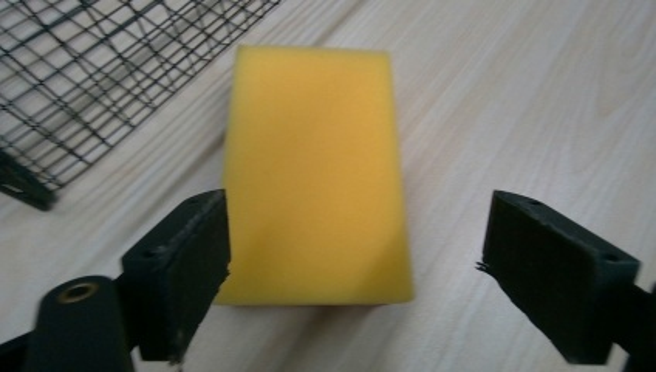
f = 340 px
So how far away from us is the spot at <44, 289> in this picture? 13.5cm.
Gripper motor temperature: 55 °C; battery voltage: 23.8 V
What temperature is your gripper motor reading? 55 °C
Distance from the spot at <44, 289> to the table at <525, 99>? 24.8cm.
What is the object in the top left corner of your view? A black wire mesh basket
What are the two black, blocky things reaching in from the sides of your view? Your gripper's fingers
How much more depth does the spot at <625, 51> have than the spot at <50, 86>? 4.1cm.
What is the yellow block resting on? The yellow block is resting on a light wood-grain surface.
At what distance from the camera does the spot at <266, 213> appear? 12.4cm.
